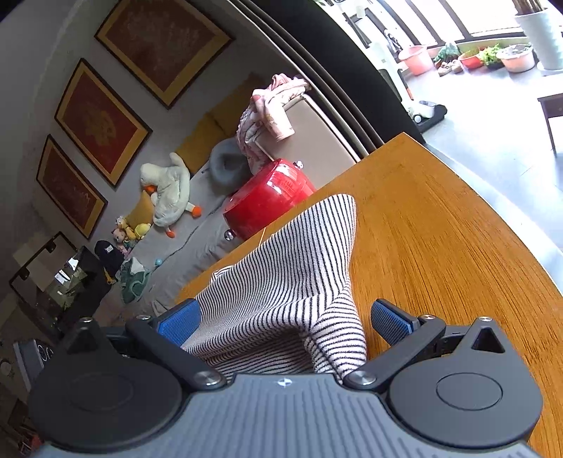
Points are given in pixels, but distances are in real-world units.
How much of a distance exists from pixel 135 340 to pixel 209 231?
125.5cm

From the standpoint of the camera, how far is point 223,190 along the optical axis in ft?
5.127

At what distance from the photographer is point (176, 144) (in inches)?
66.94

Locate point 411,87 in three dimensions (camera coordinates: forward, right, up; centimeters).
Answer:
(220.8, 134.7, 161.4)

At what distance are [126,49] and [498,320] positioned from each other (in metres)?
2.294

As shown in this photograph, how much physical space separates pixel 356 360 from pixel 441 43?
11.766 feet

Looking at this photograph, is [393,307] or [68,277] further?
[68,277]

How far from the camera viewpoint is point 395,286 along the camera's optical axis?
158 mm

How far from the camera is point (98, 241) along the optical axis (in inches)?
83.25

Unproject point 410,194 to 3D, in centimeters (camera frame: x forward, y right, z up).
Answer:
(21.3, 11.2, 4.0)

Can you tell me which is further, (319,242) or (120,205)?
(120,205)

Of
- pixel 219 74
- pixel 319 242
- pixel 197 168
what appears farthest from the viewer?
pixel 197 168

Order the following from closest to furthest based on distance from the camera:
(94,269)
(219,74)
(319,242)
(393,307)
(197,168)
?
(393,307) < (319,242) < (219,74) < (197,168) < (94,269)

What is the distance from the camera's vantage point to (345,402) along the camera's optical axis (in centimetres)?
4.8

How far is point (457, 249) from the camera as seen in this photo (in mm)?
137

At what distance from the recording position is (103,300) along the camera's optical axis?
205.8cm

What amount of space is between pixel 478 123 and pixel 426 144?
35.3 centimetres

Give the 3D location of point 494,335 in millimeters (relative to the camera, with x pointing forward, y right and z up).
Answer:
(64, 72, -33)

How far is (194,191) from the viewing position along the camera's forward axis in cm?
164.7

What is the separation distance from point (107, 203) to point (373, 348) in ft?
8.484

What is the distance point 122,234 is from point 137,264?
0.396 m

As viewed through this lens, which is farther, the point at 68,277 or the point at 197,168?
the point at 68,277

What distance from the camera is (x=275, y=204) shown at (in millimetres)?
634
